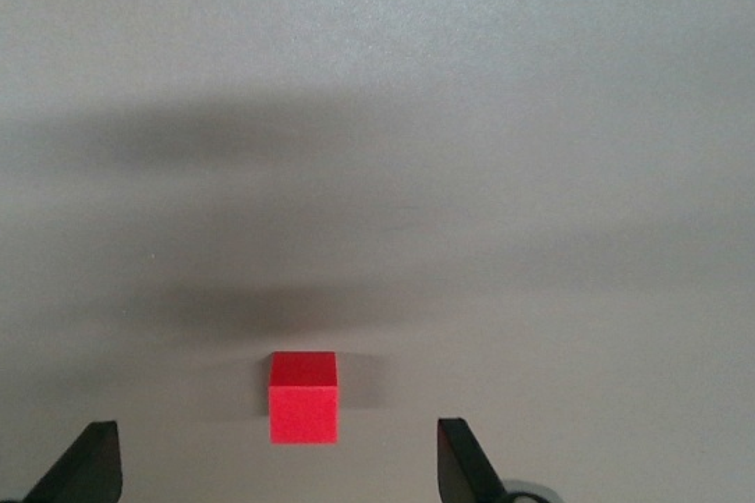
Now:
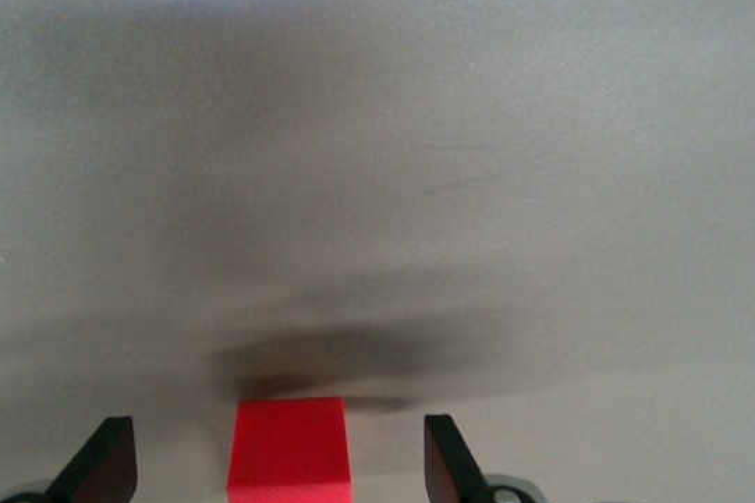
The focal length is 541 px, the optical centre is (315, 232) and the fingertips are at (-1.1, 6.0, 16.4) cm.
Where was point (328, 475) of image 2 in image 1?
[324, 383]
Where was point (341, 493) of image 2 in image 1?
[331, 393]
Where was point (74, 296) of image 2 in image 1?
[166, 277]
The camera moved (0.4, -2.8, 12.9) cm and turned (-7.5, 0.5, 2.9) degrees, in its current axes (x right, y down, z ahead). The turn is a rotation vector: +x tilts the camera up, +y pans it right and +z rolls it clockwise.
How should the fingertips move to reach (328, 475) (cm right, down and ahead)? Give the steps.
In image 1: (324, 383)
Lens distortion: small
Corrected for the turn = (324, 383) rotated by (7.5, -0.5, -2.9) degrees = (325, 308)
Shift in y = 308 − 475 = -167 px
Pixels from centre = 308 − 232 = 76 px
Depth = (focal length × move down − pixels from centre × move ahead) ÷ shift = (541 × (-2.8) − 76 × 12.9) ÷ (-167) = (-1514.8 − 980.4) ÷ (-167) = -2495.2 ÷ (-167) = 14.9 cm
Right of the camera = (x − centre x) × depth ÷ focal length = (328 − 315) × 14.9 ÷ 541 = 0.4 cm
Down from the camera = (y − centre y) × depth ÷ focal length = (475 − 232) × 14.9 ÷ 541 = 6.7 cm
From the fingertips = (right, down, depth) − fingertips = (0.4, 6.7, 14.9) − (-1.1, 6.0, 16.4) = (1.5, 0.7, -1.5) cm
Between the fingers? yes
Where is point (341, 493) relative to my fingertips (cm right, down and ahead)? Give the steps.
In image 1: (331, 393)
Lens distortion: small
Corrected for the turn = (331, 393) rotated by (7.5, -0.5, -2.9) degrees = (332, 318)
Shift in y = 318 − 493 = -175 px
Pixels from centre = 318 − 232 = 86 px
Depth = (focal length × move down − pixels from centre × move ahead) ÷ shift = (541 × (-2.8) − 86 × 12.9) ÷ (-175) = (-1514.8 − 1109.4) ÷ (-175) = -2624.2 ÷ (-175) = 15.0 cm
Right of the camera = (x − centre x) × depth ÷ focal length = (341 − 315) × 15.0 ÷ 541 = 0.7 cm
Down from the camera = (y − centre y) × depth ÷ focal length = (493 − 232) × 15.0 ÷ 541 = 7.2 cm
From the fingertips = (right, down, depth) − fingertips = (0.7, 7.2, 15.0) − (-1.1, 6.0, 16.4) = (1.8, 1.2, -1.4) cm
Between the fingers? maybe
